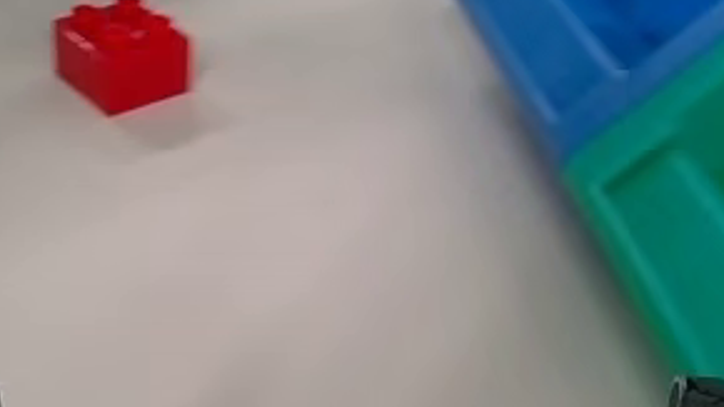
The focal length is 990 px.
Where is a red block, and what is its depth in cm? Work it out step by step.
Pixel: (123, 56)
Endpoints: (58, 69), (185, 39)
Size in the image = sqrt((185 - 58)^2 + (69 - 39)^2) = 130 px
Real size ≈ 4.3 cm
Distance from the camera = focal length * real size / size in the image = 990 * 4.3 / 130 = 32.7 cm
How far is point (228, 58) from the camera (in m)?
0.346
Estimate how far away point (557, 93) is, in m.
0.281
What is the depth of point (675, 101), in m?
0.244
